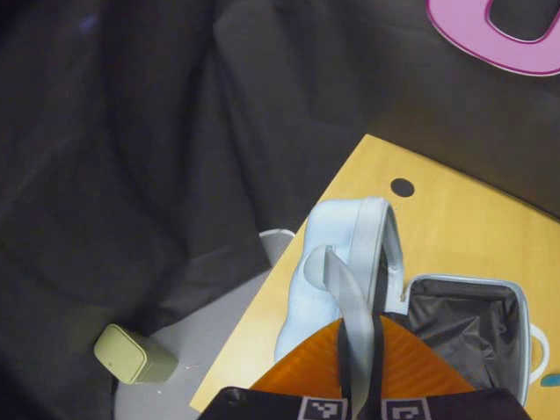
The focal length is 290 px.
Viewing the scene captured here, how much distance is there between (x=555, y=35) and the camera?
196 mm

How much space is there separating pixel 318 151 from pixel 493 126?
481 mm

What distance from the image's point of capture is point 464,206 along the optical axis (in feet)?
1.712

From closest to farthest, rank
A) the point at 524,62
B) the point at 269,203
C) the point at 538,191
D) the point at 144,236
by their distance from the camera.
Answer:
1. the point at 524,62
2. the point at 538,191
3. the point at 144,236
4. the point at 269,203

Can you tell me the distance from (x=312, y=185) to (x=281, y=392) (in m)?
0.878

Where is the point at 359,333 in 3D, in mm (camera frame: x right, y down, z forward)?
(32, 64, 113)

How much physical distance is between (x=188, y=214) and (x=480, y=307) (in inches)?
31.22

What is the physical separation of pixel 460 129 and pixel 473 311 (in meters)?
0.428

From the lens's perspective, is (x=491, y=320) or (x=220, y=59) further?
(x=220, y=59)

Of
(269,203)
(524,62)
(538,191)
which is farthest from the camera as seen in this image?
(269,203)

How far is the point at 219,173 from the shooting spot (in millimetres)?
805

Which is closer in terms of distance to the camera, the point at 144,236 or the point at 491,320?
the point at 491,320

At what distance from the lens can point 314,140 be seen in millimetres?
760

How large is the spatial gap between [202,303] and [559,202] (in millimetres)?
1277

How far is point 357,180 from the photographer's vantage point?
583 millimetres

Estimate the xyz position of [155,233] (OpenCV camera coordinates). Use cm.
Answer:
(-35.5, 7.1, 73.3)

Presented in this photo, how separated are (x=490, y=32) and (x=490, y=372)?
2.193 feet

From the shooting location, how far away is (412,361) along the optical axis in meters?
0.086

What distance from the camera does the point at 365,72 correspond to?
514 mm

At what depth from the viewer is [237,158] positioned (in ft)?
2.759

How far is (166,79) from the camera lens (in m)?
0.512

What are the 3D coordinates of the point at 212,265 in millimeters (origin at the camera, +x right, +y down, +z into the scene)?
(-260, 228, 1010)
